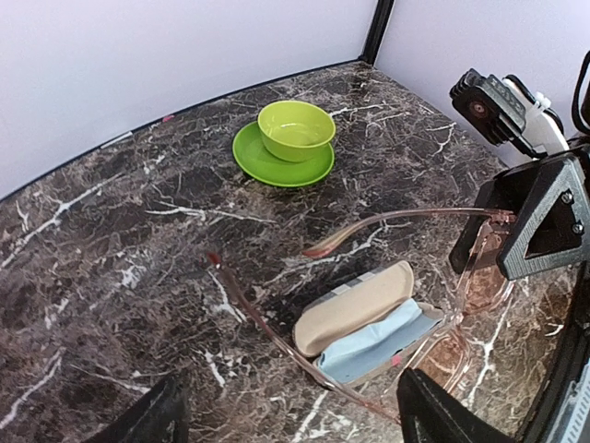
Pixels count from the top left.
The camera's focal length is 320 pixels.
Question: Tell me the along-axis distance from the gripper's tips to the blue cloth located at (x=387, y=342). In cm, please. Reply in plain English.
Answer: The fingertips would come level with the blue cloth located at (x=387, y=342) after a forward move of 16.7 cm.

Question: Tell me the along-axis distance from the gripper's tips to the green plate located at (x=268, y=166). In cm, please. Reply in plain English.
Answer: The fingertips would come level with the green plate located at (x=268, y=166) after a forward move of 38.0 cm.

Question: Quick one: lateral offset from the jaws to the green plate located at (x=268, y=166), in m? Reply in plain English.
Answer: Centering the tool tip on the green plate located at (x=268, y=166) calls for a sideways translation of 0.031 m to the left.

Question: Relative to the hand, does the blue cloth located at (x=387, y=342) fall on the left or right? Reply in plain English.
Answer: Relative to the gripper, the blue cloth located at (x=387, y=342) is on the right.

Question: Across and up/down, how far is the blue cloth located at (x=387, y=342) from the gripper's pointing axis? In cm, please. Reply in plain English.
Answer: Aligning the claw with the blue cloth located at (x=387, y=342) in gripper coordinates takes 10.3 cm to the right and 15.3 cm down.

